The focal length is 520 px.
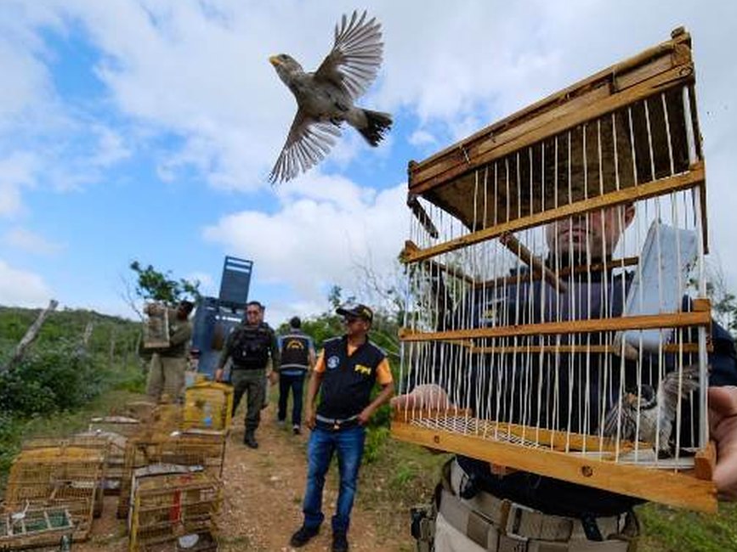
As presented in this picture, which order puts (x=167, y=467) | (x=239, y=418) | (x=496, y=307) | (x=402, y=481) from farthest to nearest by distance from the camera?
(x=239, y=418)
(x=402, y=481)
(x=167, y=467)
(x=496, y=307)

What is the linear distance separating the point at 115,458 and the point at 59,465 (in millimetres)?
801

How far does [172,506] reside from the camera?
173 inches

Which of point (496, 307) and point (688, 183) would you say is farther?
point (496, 307)

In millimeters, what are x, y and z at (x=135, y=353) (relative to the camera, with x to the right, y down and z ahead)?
(-11766, 3938, 26219)

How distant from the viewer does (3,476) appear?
5.94m

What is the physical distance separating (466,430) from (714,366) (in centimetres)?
75

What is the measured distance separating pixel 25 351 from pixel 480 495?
1138 cm

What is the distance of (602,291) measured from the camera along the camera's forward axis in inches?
62.2

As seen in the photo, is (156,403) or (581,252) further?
(156,403)

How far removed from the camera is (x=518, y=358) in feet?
6.01

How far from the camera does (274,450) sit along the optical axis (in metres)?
7.99

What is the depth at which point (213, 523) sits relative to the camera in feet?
15.0

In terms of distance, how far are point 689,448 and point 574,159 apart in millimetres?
957

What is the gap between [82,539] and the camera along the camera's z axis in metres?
4.53

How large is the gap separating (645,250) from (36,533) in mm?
4734

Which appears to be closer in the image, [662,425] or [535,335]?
[662,425]

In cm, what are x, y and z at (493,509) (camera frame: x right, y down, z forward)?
(43, 80, 175)

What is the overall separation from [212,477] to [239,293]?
29.6ft

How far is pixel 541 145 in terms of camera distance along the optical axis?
1.60 m

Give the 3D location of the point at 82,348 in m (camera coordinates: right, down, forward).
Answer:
(-6.70, 1.71, 12.18)

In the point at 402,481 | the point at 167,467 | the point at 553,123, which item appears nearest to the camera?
the point at 553,123

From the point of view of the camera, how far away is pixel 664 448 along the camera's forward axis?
123 cm
